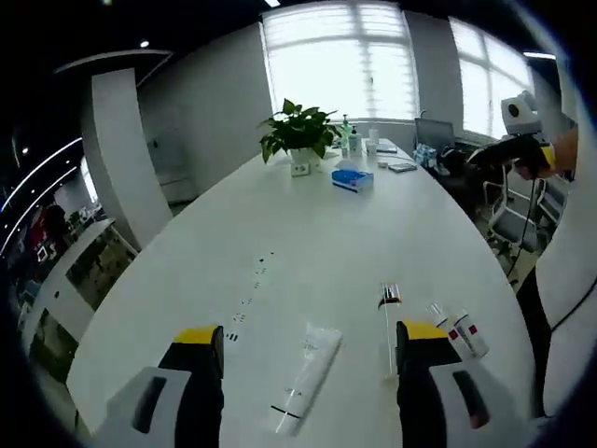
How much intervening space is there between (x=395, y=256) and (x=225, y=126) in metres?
2.527

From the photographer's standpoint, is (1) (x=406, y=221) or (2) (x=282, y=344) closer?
(2) (x=282, y=344)

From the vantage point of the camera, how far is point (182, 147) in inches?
87.44

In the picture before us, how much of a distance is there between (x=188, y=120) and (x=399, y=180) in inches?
108.29

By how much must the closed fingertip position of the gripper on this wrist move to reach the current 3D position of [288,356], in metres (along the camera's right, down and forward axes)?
(-0.026, 0.133, 0.140)

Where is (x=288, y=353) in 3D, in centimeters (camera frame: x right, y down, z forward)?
(-2.9, 18.0, 26.8)

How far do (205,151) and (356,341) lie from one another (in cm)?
281.9

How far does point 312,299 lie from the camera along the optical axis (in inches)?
13.72

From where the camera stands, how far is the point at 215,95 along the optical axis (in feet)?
5.963

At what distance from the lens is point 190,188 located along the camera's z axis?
2595 mm

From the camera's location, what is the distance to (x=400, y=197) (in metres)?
0.616

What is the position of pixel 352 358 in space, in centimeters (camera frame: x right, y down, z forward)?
(6.6, 18.0, 24.7)

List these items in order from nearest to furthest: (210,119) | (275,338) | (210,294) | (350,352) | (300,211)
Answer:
1. (350,352)
2. (275,338)
3. (210,294)
4. (300,211)
5. (210,119)

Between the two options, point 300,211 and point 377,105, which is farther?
point 377,105

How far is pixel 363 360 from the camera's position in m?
0.241

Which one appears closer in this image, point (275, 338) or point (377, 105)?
point (275, 338)

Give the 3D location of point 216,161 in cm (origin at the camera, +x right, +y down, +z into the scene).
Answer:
(-123.4, -102.5, 234.9)

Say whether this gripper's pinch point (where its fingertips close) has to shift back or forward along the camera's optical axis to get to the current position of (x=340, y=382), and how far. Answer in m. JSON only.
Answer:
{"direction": "forward", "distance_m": 0.096}

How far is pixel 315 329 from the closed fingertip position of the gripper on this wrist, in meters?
0.201

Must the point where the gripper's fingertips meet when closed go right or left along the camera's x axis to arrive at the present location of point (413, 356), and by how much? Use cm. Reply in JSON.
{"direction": "right", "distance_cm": 5.0}

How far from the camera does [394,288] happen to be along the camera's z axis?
0.298 metres

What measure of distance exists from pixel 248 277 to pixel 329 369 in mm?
258

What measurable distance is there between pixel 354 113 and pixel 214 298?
7.436 feet

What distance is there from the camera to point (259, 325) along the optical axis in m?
0.314

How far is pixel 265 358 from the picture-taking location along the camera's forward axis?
26.2 cm

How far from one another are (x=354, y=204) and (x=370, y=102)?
1912 millimetres

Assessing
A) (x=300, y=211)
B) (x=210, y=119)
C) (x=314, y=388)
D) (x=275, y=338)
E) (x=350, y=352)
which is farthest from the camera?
(x=210, y=119)
